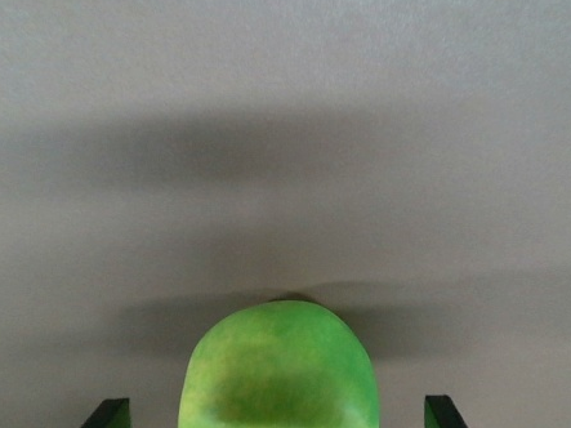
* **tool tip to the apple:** 0.2 inches
